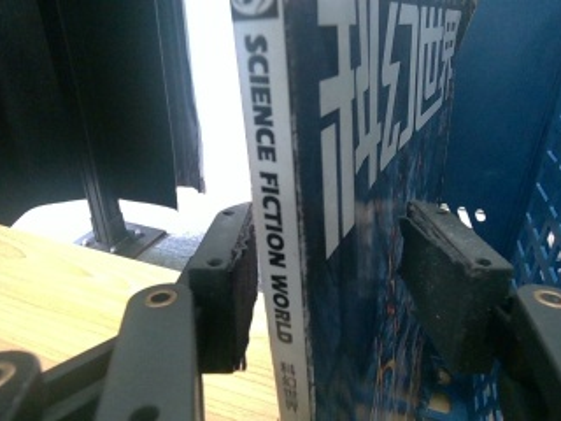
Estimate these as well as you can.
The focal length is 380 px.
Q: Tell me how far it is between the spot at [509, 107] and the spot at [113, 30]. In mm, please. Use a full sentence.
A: In the real scene, the spot at [509, 107] and the spot at [113, 30] are separated by 1304mm, point to point.
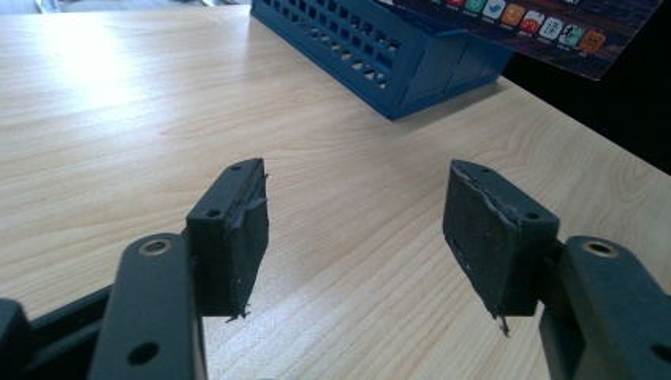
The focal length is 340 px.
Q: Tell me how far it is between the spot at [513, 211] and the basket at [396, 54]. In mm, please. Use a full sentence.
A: In the real scene, the spot at [513, 211] and the basket at [396, 54] are separated by 275mm, point to point.
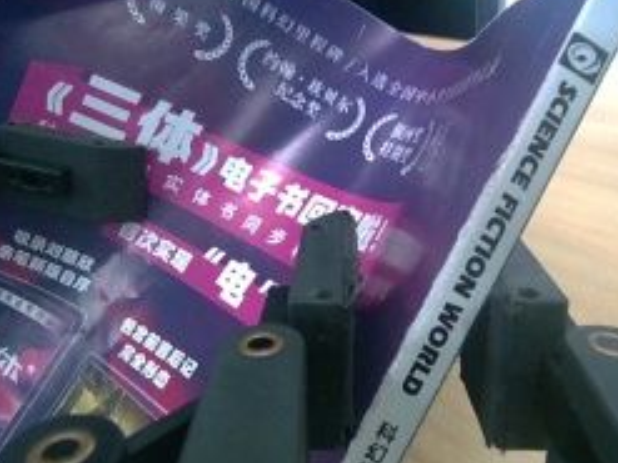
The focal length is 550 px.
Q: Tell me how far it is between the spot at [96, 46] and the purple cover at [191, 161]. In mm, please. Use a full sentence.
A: In the real scene, the spot at [96, 46] and the purple cover at [191, 161] are separated by 44mm, point to point.
